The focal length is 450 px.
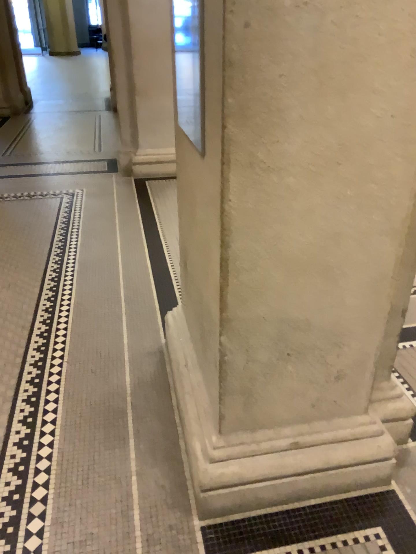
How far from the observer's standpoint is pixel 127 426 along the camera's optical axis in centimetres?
192

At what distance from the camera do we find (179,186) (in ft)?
5.91

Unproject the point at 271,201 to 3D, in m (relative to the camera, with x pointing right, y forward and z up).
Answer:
(0.16, 1.17, 0.18)

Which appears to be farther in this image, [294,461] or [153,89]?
[153,89]

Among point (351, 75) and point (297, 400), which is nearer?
point (351, 75)

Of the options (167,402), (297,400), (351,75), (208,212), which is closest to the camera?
(351,75)

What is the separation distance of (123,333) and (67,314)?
0.42 meters

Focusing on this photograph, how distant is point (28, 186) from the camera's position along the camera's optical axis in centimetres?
475

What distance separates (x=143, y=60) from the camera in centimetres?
468

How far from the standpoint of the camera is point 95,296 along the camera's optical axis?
2863 millimetres

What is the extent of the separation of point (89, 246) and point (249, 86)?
2693 millimetres

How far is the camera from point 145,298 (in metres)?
2.83

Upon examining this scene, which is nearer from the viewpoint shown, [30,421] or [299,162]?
[299,162]

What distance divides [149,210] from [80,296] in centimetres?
148

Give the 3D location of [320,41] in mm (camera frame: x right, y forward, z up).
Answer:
(252, 1007, 511)

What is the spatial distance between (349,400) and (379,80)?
1.06 metres

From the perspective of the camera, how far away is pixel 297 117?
3.54 feet

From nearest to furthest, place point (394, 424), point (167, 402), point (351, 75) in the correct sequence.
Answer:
point (351, 75), point (394, 424), point (167, 402)

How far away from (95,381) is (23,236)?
198 centimetres

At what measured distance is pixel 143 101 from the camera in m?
4.87

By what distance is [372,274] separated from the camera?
4.47 feet

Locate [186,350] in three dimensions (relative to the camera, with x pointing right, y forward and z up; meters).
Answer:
(-0.09, 1.93, -0.34)

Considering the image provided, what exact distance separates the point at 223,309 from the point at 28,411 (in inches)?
47.0
